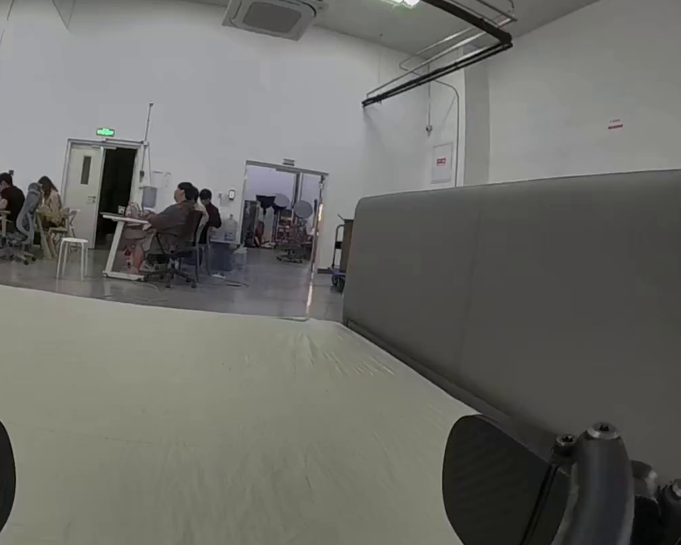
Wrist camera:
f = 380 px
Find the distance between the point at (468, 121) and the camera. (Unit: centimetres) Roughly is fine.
roughly 754 centimetres
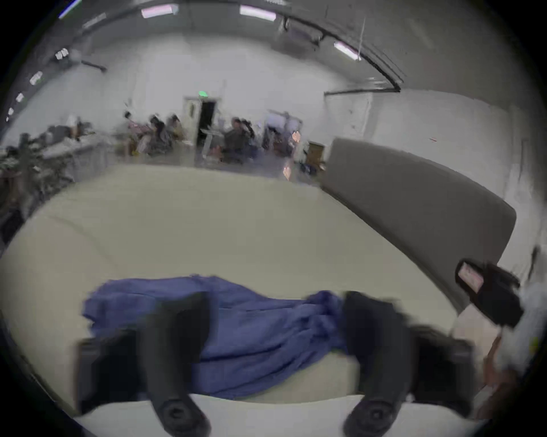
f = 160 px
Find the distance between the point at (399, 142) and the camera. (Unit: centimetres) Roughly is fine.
roughly 495 centimetres
